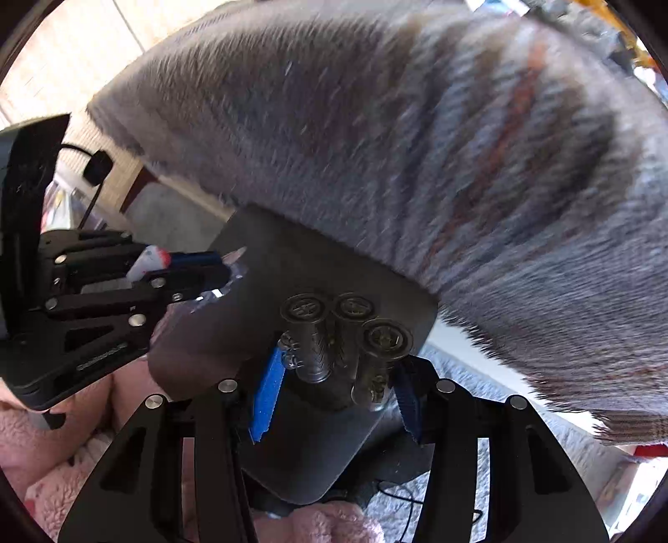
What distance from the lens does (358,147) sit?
0.069 m

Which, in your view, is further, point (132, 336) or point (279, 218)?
point (279, 218)

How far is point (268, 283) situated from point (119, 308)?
0.114 metres

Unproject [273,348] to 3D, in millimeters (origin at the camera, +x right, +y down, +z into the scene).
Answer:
(-25, 30, 100)

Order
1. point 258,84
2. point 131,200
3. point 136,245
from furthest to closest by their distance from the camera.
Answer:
point 131,200 > point 136,245 > point 258,84

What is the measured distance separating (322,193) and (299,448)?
0.160 metres

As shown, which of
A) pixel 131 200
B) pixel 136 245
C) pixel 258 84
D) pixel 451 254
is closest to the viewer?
pixel 258 84

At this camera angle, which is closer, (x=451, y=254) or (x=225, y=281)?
(x=451, y=254)

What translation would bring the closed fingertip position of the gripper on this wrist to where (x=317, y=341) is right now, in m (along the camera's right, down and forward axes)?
(-0.008, -0.009, -0.025)

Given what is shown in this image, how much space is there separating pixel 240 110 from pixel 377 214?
0.070 m

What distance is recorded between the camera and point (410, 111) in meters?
0.047

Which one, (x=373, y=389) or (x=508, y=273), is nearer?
(x=508, y=273)

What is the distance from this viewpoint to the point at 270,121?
0.260 ft

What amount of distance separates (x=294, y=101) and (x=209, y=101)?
51 millimetres

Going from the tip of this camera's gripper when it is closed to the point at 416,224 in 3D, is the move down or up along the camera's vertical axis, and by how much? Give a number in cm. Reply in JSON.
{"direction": "up", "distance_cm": 5.5}

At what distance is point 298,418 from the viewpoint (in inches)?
6.01

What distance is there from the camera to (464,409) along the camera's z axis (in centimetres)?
6.2

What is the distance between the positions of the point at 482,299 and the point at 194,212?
0.587 meters

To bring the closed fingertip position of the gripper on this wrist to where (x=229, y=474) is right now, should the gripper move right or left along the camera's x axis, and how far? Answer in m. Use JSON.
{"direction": "left", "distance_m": 0.025}

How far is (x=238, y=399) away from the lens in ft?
0.236

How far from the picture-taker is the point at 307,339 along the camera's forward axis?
4.07 inches

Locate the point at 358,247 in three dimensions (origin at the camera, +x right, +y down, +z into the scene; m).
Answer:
(0.015, -0.017, 0.161)

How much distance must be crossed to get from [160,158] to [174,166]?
0.096ft

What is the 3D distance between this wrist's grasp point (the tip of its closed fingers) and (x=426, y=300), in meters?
0.073

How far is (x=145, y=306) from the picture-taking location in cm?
9.7

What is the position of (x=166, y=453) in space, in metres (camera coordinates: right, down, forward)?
(-0.047, 0.050, 0.048)

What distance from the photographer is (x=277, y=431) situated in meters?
0.151
